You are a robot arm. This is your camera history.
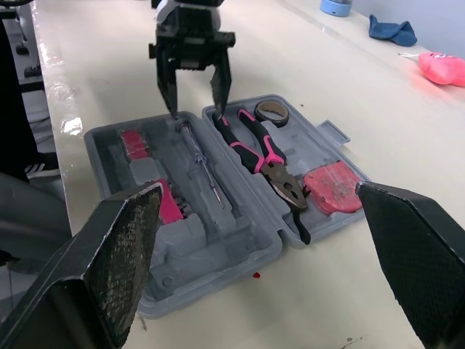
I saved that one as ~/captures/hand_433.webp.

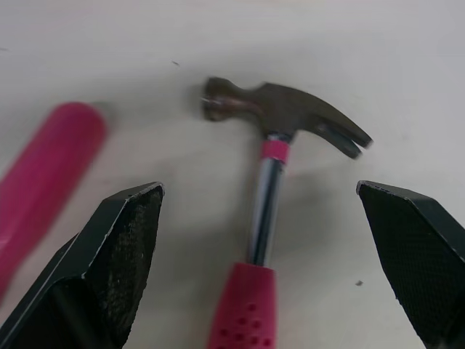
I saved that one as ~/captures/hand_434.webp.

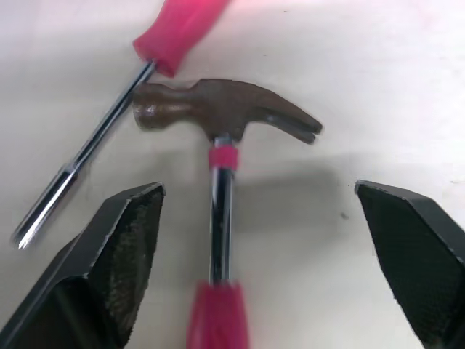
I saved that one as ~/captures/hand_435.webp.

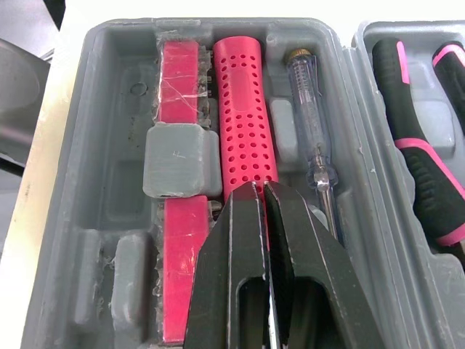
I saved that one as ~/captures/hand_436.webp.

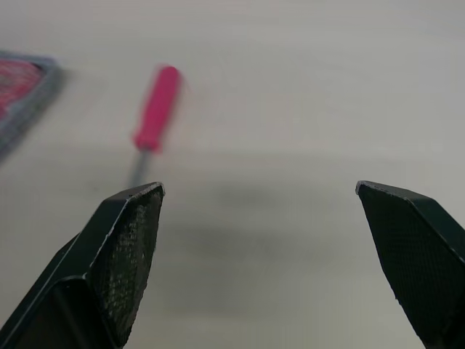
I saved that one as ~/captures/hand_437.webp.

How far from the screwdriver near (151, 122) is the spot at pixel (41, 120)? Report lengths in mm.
87 millimeters
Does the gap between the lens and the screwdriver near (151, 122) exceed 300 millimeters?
no
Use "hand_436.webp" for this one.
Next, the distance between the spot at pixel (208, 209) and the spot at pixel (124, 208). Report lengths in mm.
34 millimeters
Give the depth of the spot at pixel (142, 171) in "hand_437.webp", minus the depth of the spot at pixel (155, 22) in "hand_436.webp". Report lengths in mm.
59 millimeters
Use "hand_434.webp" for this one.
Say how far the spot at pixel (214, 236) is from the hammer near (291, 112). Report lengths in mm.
65 millimeters
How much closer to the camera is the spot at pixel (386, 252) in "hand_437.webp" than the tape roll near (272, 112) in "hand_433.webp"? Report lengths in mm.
276 millimeters
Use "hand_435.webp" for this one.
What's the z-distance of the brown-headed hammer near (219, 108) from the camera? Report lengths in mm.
112 millimeters
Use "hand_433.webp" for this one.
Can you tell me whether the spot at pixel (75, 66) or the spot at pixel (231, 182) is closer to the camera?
the spot at pixel (231, 182)
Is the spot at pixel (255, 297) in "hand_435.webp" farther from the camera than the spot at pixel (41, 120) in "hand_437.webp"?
no
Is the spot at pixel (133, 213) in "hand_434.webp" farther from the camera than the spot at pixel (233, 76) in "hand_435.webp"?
no
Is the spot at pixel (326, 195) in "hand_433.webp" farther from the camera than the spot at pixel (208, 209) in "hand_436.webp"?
yes
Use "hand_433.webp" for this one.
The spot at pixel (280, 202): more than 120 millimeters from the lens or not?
yes
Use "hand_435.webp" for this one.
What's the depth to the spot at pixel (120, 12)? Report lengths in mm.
136 millimeters
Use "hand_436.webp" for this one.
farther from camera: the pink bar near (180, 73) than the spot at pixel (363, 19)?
no
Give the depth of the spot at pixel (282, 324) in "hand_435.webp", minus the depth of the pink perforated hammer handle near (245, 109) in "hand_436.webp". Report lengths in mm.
-22 millimeters
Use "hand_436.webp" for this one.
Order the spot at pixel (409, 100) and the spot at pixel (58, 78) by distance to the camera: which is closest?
the spot at pixel (409, 100)
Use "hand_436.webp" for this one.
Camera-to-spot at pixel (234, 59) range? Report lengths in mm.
127 millimeters
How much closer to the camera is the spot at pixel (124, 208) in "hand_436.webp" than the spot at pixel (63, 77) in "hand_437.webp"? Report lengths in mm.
142 millimeters
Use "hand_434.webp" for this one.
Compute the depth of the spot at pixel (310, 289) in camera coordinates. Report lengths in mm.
99 millimeters
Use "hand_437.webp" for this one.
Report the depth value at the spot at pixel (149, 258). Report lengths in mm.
85 millimeters
